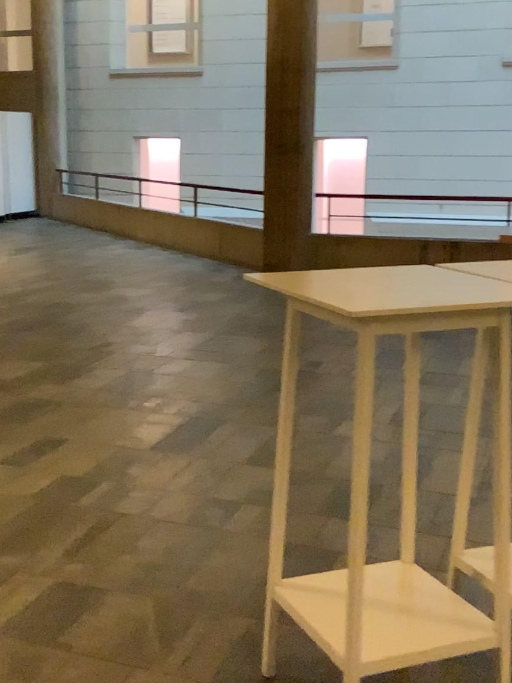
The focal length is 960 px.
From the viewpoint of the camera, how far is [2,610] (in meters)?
3.14

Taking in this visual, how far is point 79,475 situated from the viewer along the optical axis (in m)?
4.34

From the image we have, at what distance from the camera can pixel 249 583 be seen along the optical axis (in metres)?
3.42

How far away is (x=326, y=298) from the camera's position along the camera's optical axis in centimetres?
235

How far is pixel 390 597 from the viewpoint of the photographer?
268cm

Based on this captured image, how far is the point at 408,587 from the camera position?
275cm

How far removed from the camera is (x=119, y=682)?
2.77 metres

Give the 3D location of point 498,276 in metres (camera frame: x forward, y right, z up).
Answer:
(2.47, 0.61, 0.17)

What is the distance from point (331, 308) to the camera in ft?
7.63

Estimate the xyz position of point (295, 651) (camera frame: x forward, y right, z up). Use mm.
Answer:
(2858, 113, -905)

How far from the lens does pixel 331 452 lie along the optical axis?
464 centimetres
